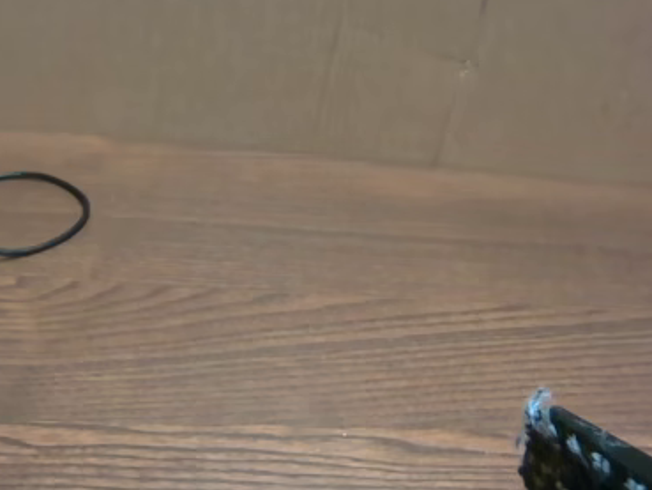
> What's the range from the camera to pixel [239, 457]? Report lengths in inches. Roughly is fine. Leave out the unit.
11
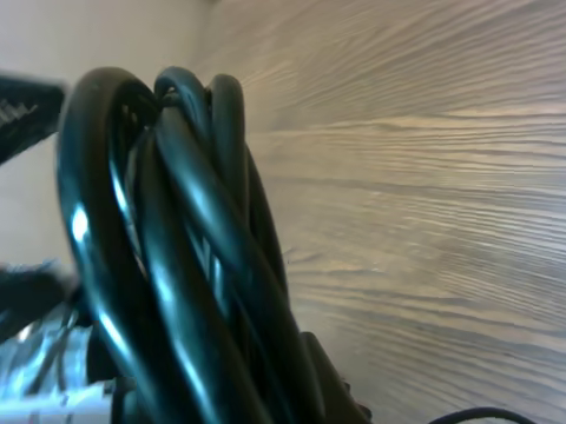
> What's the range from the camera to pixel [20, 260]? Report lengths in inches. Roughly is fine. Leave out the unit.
33
